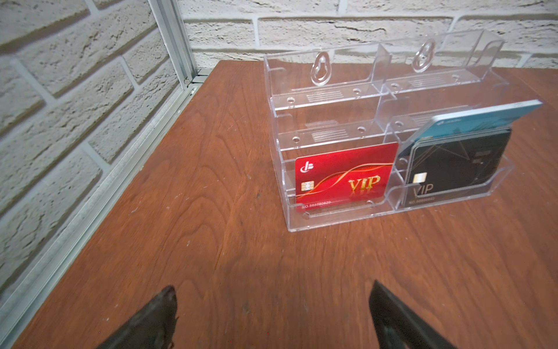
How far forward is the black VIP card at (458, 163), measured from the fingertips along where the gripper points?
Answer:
8.7 cm
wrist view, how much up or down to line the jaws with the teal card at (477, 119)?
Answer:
6.2 cm up
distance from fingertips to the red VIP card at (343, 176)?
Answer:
10.6 cm
